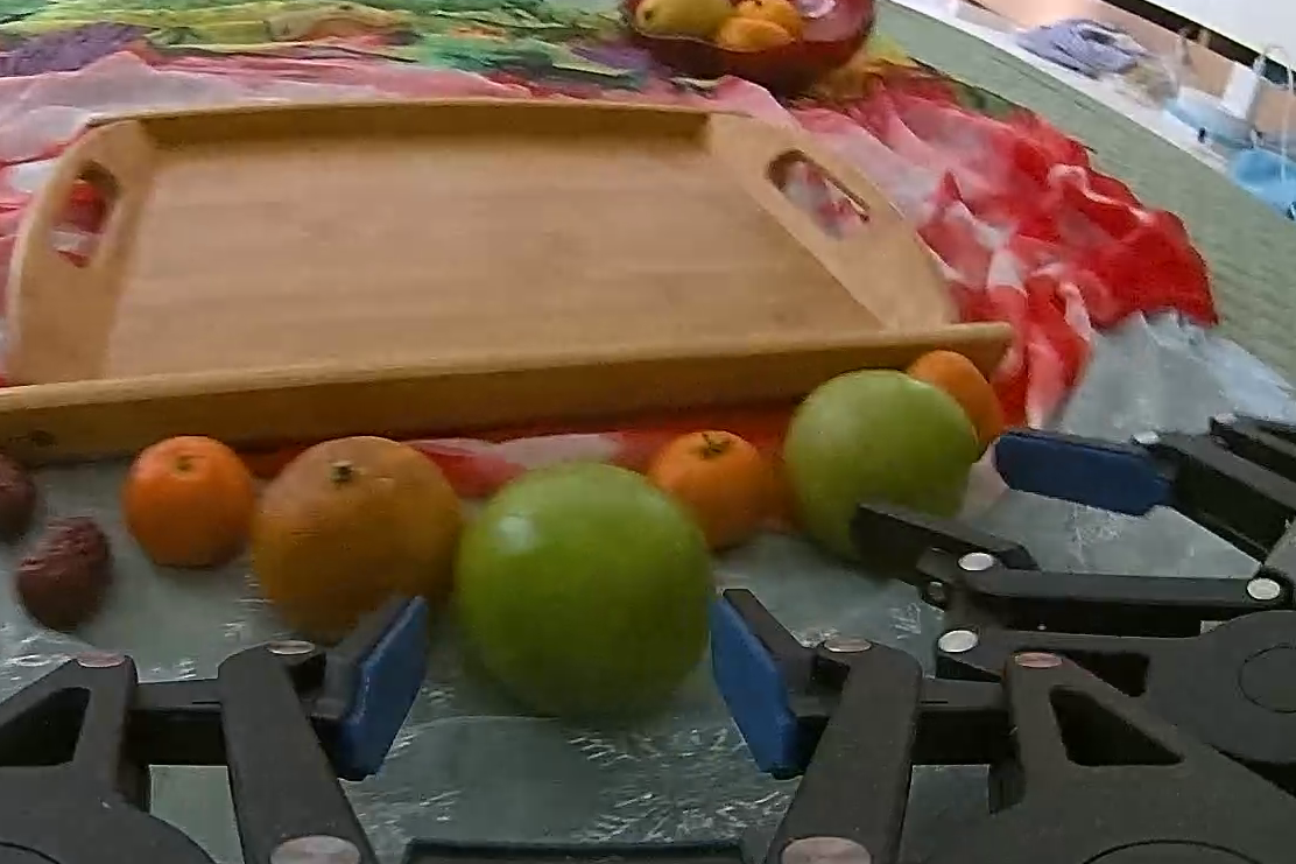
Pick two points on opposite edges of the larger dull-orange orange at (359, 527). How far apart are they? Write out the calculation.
True size ≈ 5.0 cm
Opposite edges: (253, 572), (455, 488)
Apparent size = √((455 - 253)² + (572 - 488)²) = 219 px
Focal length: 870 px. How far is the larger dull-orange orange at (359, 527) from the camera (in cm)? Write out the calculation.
Depth = focal length · true size / apparent size = 870 · 5.0 / 219 = 19.9 cm
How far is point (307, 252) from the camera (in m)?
0.33
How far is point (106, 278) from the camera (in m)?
0.29
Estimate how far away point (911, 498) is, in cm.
21.9
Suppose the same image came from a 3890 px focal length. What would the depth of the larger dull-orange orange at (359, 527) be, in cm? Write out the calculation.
Depth = focal length · true size / apparent size = 3890 · 5.0 / 219 = 88.8 cm
